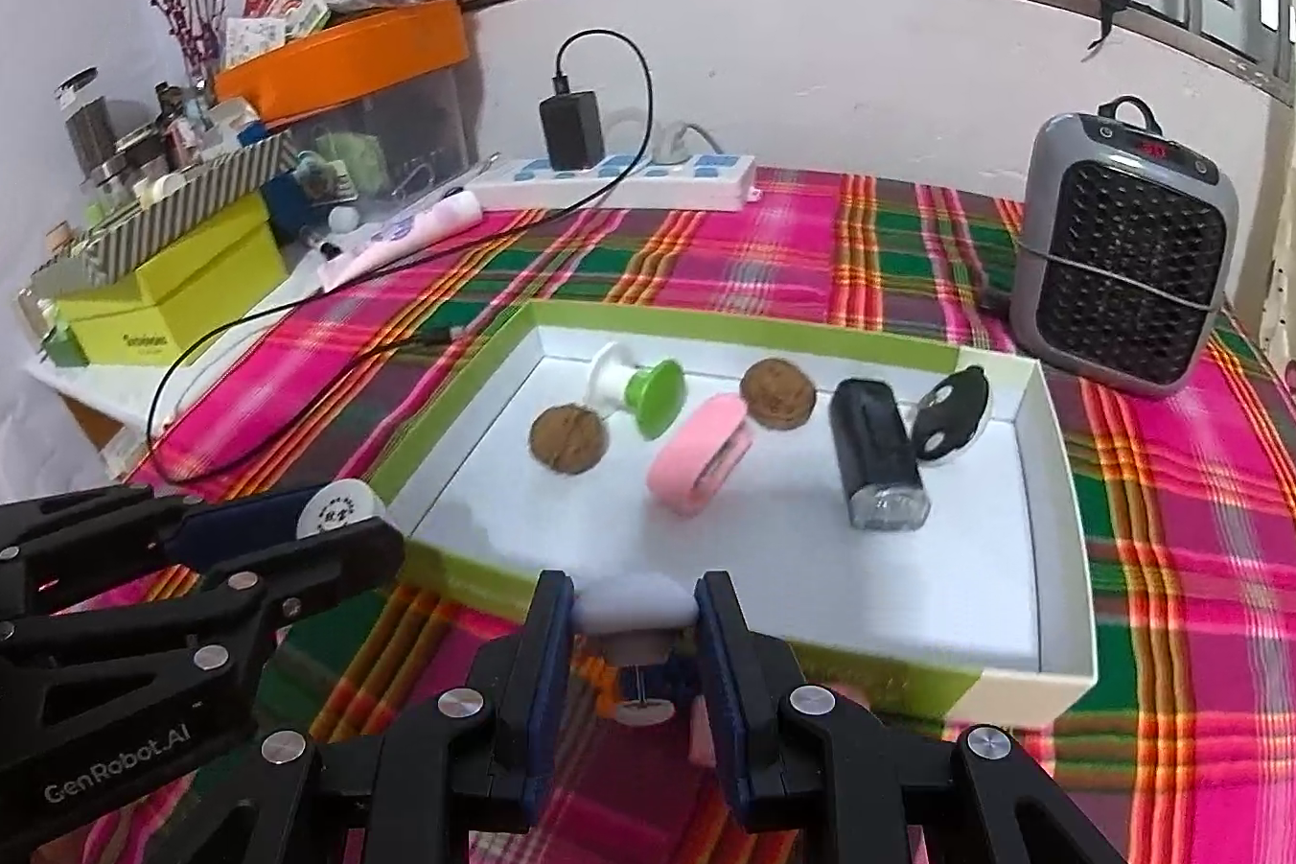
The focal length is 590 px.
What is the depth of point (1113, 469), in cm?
19.6
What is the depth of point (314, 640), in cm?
19.3
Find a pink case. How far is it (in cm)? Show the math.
Pixel: (698, 457)
Edges: (664, 503), (742, 399)
Span in pixels = √((742 − 664)² + (503 − 399)²) = 130 px
Physical span ≈ 4.9 cm
Distance = focal length × physical span ÷ span in pixels = 590 × 4.9 ÷ 130 = 22.2 cm
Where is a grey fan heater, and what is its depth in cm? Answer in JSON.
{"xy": [1123, 306], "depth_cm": 19.9}
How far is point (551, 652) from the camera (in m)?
0.09
